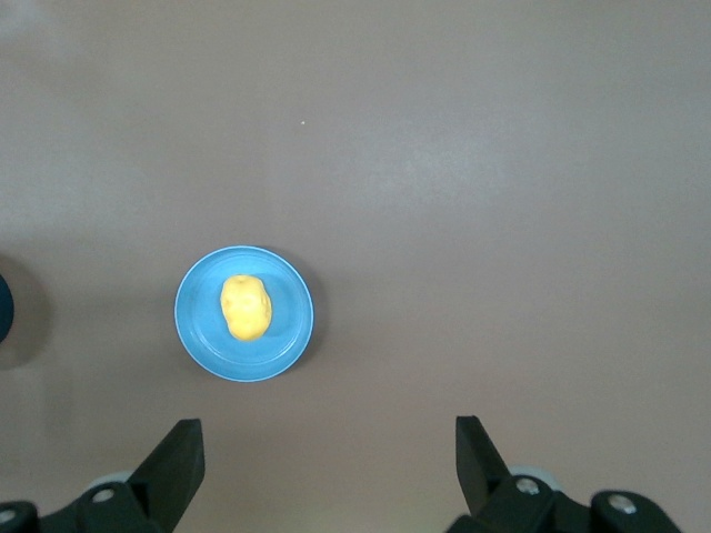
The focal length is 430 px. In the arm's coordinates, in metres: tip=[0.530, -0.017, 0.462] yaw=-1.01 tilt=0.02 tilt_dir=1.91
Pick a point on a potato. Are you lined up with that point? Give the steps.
Potato: pixel (246, 309)
Spot straight below the gripper: (354, 274)
Error right in the image ≈ -0.147 m
Error up in the image ≈ -0.040 m
Image right, in the arm's axes = (cos(yaw), sin(yaw)) = (cos(-1.01), sin(-1.01)) = (0.532, -0.847)
Image up, in the arm's axes = (-sin(yaw), cos(yaw)) = (0.847, 0.532)
Move = error right × image right + error up × image up = -0.147 × (0.532, -0.847) + (-0.040) × (0.847, 0.532) = (-0.112, 0.103) m
Goal = tip + move = (0.530, -0.017) + (-0.112, 0.103) = (0.418, 0.086) m
Length of the move = √((-0.112)² + 0.103²) = 0.152 m
Lined up (within 0.02 m)? 0.152 ≥ 0.02, so no
